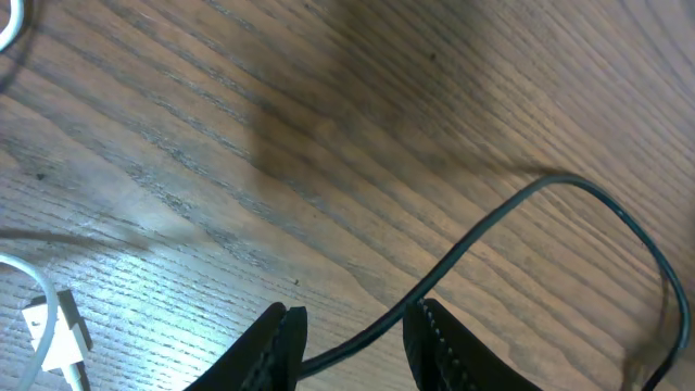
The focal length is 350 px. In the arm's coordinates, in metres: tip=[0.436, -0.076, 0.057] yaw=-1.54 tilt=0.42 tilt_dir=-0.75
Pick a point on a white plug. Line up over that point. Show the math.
White plug: pixel (68, 345)
Where the gripper would land: (304, 250)
Offset right in the image ≈ -0.092 m
Offset up in the image ≈ -0.031 m
Image right, in the arm's axes = (cos(yaw), sin(yaw)) = (cos(-1.54), sin(-1.54)) = (0.031, -1.000)
Image up, in the arm's axes = (-sin(yaw), cos(yaw)) = (1.000, 0.031)
Move = offset right × image right + offset up × image up = -0.092 × (0.031, -1.000) + (-0.031) × (1.000, 0.031) = (-0.034, 0.091) m
New position = tip + move = (0.436, -0.076) + (-0.034, 0.091) = (0.402, 0.015) m
Length of the move = √((-0.034)² + 0.091²) = 0.097 m
Already lined up (within 0.02 m)? 0.097 ≥ 0.02, so no
